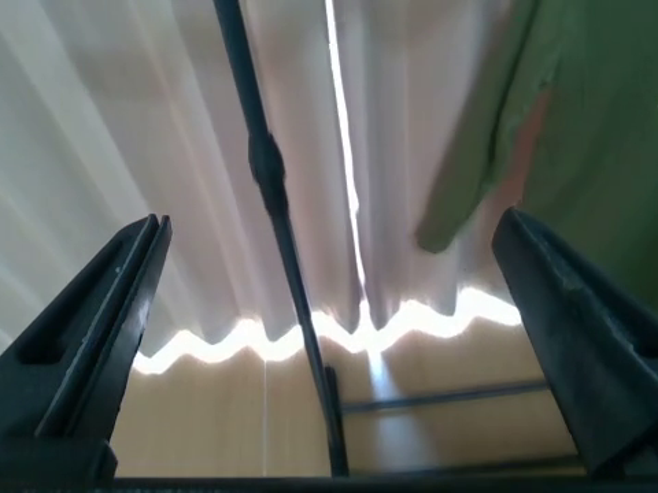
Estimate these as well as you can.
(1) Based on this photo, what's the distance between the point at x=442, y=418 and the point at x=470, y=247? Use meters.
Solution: 0.394
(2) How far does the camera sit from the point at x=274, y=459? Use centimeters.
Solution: 102.0
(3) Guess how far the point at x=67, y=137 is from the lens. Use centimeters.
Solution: 72.9
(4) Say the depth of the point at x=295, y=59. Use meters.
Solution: 0.672
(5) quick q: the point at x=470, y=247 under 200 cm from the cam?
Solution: yep
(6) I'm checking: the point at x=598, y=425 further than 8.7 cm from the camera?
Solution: yep
